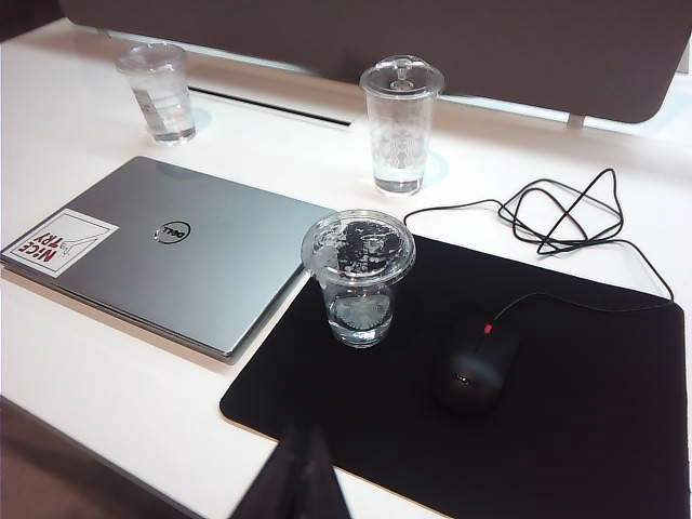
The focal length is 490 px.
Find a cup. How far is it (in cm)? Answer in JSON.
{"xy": [359, 251], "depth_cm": 40.6}
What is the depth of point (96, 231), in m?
0.582
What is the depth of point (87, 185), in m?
0.688
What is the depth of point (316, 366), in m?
0.453
